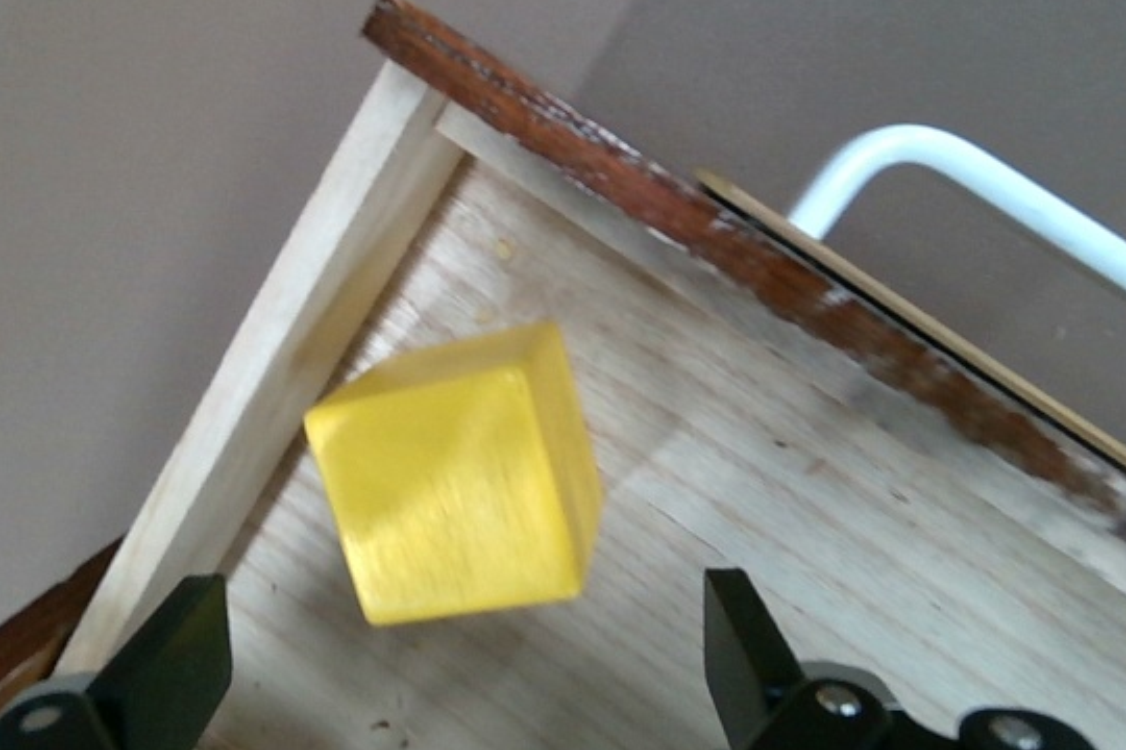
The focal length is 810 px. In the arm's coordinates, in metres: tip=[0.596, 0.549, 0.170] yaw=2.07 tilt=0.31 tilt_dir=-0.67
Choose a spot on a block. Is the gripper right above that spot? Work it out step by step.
Block: at (459, 476)
Going straight down, the gripper lands at: (469, 583)
Error right in the image ~ -0.002 m
Error up in the image ~ 0.024 m
Image right, in the arm's axes = (cos(yaw), sin(yaw)) = (cos(2.07), sin(2.07)) = (-0.479, 0.878)
Image up, in the arm's axes = (-sin(yaw), cos(yaw)) = (-0.878, -0.479)
Move = error right * image right + error up * image up = -0.002 * (-0.479, 0.878) + 0.024 * (-0.878, -0.479) = (-0.020, -0.013) m
Target = tip + move = (0.596, 0.549) + (-0.020, -0.013) = (0.576, 0.536) m
Distance to move = sqrt((-0.020)**2 + (-0.013)**2) = 0.024 m
Lined up (within 0.02 m)? 0.024 >= 0.02, so no
